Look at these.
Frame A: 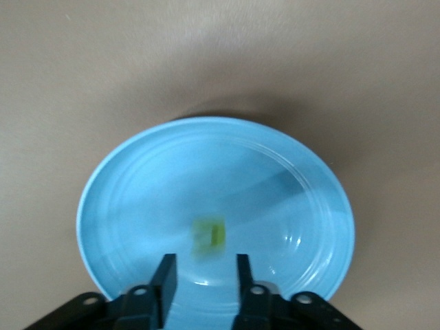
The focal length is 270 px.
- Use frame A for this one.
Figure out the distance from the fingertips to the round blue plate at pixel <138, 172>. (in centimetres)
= 8.0
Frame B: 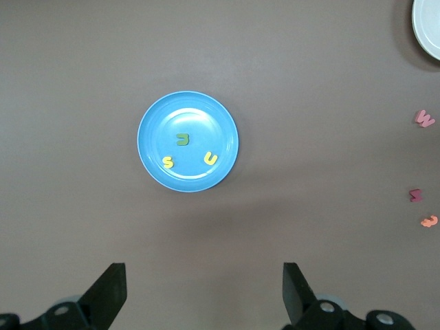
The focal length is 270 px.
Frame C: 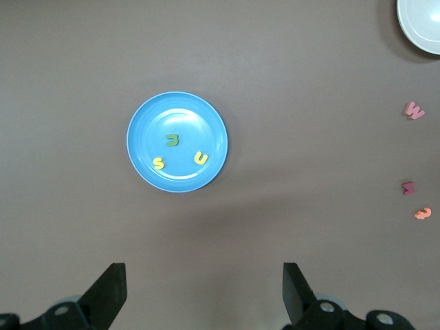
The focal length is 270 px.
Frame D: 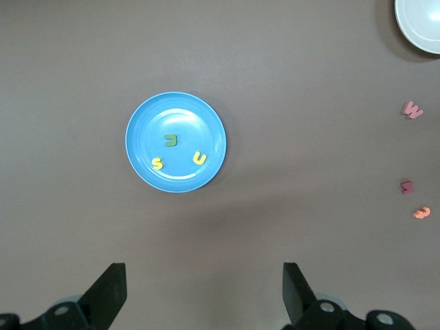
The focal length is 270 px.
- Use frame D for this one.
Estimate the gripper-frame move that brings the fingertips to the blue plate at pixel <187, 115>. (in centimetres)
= 5.9 left, then 13.3 up, then 37.8 forward
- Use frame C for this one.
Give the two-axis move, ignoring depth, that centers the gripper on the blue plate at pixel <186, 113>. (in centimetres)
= 6.2 left, then 13.7 up
